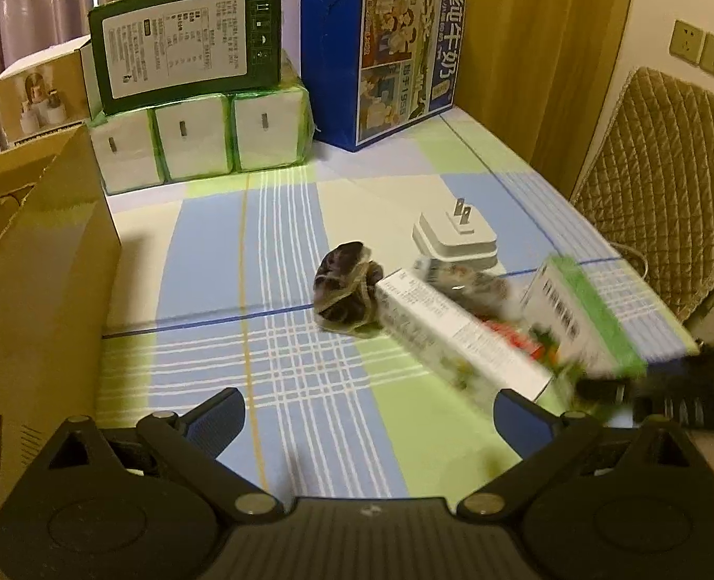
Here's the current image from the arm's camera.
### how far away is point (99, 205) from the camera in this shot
Looks like 10.8 in.

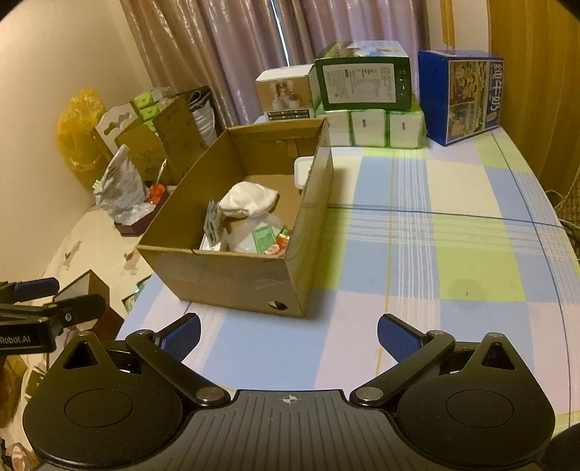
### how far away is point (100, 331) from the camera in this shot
Looks like 24.5 in.

